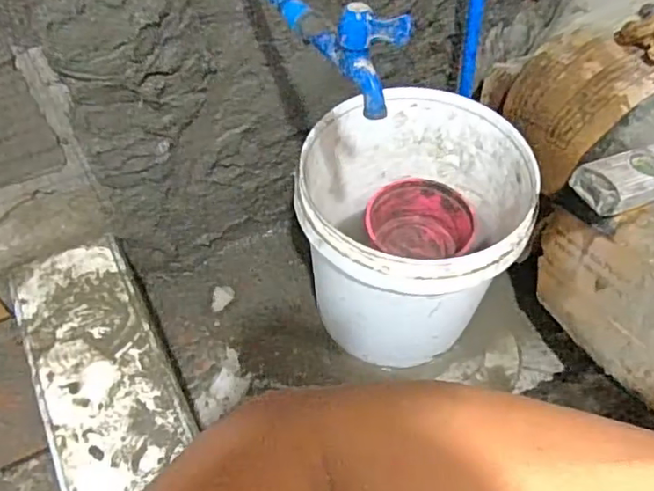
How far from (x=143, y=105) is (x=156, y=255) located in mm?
315

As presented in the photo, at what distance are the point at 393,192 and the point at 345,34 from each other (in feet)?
1.597

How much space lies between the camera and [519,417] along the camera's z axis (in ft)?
0.843

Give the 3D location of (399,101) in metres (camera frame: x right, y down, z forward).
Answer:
(0.103, -0.205, 0.827)

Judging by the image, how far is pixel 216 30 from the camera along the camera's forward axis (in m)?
0.718

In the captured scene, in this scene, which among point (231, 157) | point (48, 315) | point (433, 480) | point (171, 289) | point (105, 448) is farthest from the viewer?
point (171, 289)

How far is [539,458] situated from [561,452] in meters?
0.010

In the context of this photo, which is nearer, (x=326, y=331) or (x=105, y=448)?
(x=105, y=448)

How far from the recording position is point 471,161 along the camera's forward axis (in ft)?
2.776

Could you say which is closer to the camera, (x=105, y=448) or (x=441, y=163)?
(x=105, y=448)

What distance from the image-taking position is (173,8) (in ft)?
2.194

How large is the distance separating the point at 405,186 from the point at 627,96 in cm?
33.2

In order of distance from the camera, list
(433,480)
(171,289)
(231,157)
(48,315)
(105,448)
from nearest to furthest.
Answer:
(433,480)
(105,448)
(48,315)
(231,157)
(171,289)

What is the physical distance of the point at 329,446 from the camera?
24.3cm

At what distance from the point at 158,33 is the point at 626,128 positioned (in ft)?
1.917

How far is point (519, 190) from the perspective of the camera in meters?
0.767

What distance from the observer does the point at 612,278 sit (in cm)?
71.4

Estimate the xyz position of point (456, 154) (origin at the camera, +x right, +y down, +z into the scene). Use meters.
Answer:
(0.191, -0.134, 0.854)

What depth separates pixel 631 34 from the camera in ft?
2.608

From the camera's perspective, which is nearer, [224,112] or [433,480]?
[433,480]

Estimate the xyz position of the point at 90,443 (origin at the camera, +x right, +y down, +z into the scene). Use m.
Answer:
(-0.280, 0.234, 0.673)

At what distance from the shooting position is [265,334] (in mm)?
935

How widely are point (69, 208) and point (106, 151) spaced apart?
121 millimetres
